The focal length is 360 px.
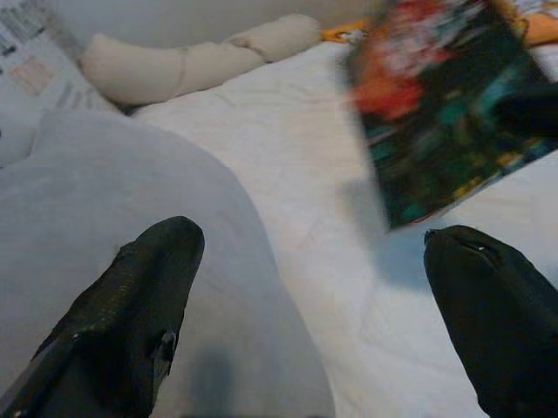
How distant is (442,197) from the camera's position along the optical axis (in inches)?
11.18

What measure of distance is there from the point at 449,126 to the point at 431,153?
26 millimetres

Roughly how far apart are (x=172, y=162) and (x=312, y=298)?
180 millimetres

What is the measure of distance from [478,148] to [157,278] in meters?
0.258

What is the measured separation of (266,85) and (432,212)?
0.737 meters

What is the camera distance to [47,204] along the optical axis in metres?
0.202

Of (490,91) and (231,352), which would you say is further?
(490,91)

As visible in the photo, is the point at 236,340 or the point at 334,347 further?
the point at 334,347

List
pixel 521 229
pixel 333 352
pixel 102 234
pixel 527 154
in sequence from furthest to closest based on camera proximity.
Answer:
pixel 521 229, pixel 333 352, pixel 527 154, pixel 102 234

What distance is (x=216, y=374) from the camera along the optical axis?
0.169 m

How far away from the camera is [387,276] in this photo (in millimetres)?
346

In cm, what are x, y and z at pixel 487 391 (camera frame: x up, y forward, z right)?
(-3.8, 7.3, 4.2)

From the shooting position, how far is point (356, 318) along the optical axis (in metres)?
0.315

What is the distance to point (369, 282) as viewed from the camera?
0.345m

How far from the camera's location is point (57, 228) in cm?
18.7

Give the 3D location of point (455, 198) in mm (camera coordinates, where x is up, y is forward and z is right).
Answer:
(8, 276, 135)

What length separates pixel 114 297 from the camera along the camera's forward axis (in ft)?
0.209

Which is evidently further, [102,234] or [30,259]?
[102,234]

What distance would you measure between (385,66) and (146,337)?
12.94 inches

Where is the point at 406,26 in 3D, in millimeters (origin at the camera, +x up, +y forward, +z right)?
(162, 315, 110)

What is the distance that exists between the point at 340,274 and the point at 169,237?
29.4 cm

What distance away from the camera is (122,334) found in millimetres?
61

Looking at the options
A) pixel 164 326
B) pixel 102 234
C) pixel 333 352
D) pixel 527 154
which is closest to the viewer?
pixel 164 326
